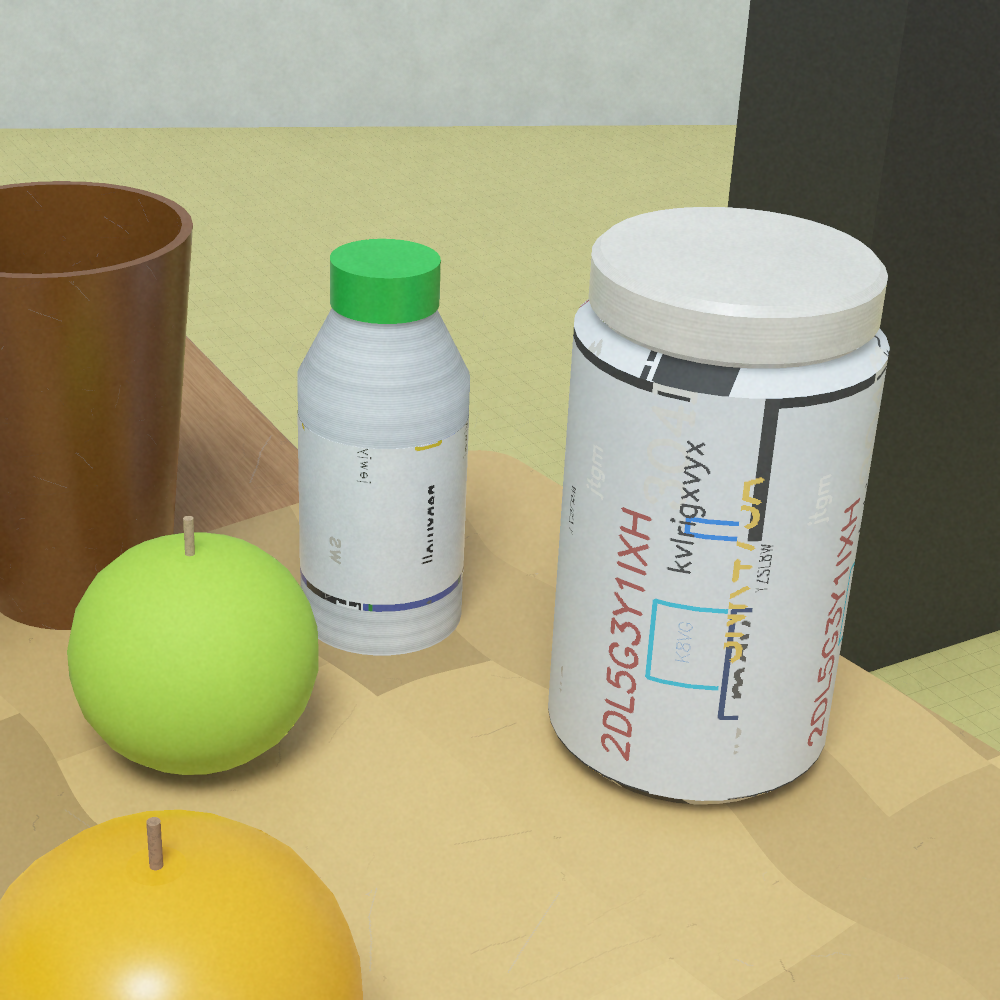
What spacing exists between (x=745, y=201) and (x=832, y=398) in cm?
122.7

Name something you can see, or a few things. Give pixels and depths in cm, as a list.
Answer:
- bottle [383,455]: 46.9 cm
- jar [713,497]: 39.7 cm

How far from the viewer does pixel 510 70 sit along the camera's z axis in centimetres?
324.4

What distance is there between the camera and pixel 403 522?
48.0 cm

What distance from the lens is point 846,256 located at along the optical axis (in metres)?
0.409

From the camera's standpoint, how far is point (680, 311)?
15.03 inches

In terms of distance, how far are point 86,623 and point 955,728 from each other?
237 mm

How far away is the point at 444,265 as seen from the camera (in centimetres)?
263.3

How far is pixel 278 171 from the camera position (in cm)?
299.6

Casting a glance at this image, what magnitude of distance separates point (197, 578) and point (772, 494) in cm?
14.1

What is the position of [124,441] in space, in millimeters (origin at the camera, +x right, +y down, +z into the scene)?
(-104, -16, 477)

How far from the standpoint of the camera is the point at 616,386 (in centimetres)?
39.7

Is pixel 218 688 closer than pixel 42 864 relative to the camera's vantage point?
No

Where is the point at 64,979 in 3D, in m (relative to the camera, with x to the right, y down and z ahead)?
(-0.075, 0.083, 0.298)

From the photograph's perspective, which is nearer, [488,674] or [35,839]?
[35,839]

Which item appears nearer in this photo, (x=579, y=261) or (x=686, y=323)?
(x=686, y=323)

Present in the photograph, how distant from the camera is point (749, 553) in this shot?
15.89 inches

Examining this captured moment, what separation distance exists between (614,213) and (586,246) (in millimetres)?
172
